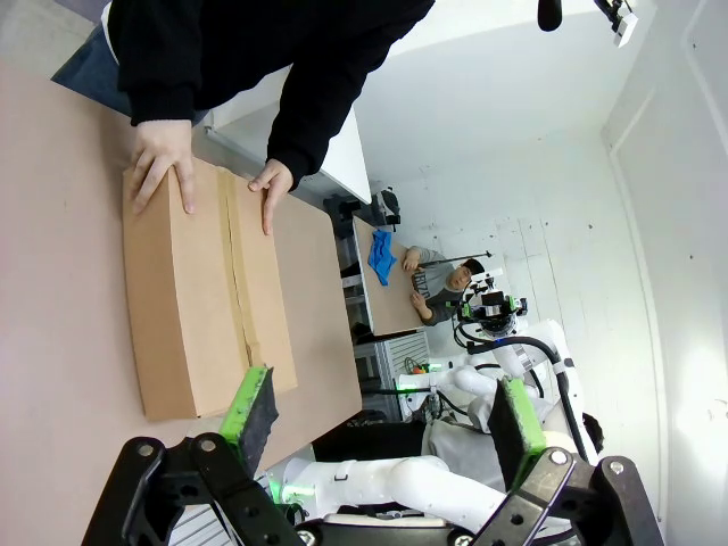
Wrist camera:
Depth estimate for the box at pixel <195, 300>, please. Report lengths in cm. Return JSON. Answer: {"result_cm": 49.5}
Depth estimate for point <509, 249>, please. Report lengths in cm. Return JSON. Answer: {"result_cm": 303.6}
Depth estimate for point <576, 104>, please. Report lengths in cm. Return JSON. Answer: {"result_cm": 240.9}
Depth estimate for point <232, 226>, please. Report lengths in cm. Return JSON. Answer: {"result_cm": 60.1}
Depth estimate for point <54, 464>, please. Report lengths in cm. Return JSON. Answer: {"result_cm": 32.9}
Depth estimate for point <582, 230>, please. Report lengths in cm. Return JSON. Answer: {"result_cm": 283.6}
